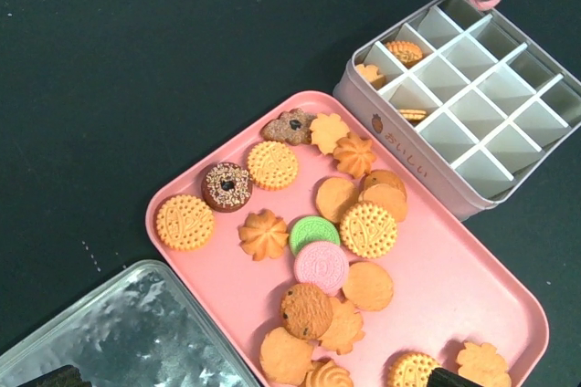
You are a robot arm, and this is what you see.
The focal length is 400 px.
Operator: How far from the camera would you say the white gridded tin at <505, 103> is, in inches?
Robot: 15.1
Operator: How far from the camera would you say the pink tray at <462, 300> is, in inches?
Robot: 13.4
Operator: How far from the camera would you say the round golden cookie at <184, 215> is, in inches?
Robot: 13.1
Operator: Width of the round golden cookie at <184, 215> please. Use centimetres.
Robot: 4.7
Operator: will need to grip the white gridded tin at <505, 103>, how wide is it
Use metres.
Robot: 0.184
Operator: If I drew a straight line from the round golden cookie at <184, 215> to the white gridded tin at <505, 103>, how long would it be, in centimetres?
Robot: 32.3
